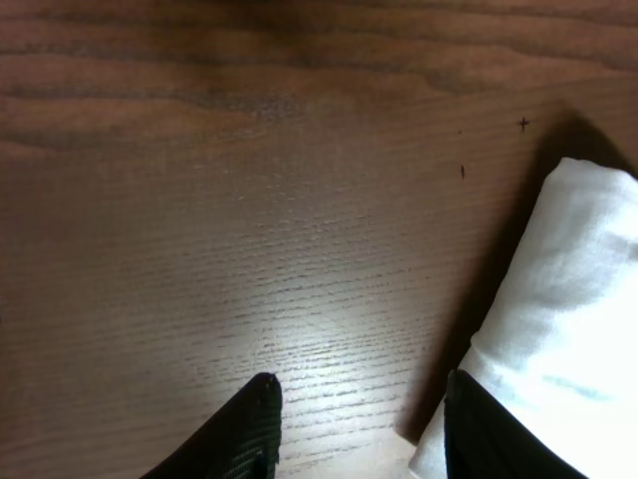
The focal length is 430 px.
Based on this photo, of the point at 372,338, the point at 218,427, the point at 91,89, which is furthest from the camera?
the point at 372,338

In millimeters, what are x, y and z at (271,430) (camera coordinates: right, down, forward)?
(-9, 39, 88)

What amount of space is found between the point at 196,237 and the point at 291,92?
77mm

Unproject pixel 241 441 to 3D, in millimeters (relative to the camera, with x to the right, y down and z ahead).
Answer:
(-12, 31, 68)

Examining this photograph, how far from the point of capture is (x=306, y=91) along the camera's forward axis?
0.623 feet

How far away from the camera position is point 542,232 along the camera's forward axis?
195 mm

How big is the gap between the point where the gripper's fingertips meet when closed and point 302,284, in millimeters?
118

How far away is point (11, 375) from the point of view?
0.677 feet

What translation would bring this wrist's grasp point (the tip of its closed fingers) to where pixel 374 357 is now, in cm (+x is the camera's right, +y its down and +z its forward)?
(2.3, 2.8, 13.0)

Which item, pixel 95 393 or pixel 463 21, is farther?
pixel 95 393

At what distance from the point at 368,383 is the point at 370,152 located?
0.397 ft

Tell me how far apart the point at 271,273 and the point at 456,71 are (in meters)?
0.128

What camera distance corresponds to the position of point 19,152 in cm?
18.4

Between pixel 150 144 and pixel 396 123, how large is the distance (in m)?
0.108

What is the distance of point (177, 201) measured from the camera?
0.195 m

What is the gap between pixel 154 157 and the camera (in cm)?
19.0

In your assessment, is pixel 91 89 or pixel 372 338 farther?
pixel 372 338

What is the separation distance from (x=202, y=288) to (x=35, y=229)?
7.3 centimetres

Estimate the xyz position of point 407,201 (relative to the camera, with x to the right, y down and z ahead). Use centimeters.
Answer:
(4.3, -1.8, 20.7)

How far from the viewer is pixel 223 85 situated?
186 mm

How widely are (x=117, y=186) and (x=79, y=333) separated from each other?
71 millimetres

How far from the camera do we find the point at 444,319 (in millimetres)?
225

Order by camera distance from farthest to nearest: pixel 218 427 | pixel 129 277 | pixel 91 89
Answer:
pixel 129 277 > pixel 91 89 > pixel 218 427

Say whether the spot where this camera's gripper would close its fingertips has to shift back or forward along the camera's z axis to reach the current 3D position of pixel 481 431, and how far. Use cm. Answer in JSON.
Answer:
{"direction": "back", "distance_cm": 2.9}

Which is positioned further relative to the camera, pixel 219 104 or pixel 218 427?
pixel 219 104

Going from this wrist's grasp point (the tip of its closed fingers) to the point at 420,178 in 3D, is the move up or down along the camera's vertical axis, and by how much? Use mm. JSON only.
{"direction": "up", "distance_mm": 63}

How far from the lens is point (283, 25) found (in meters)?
0.182
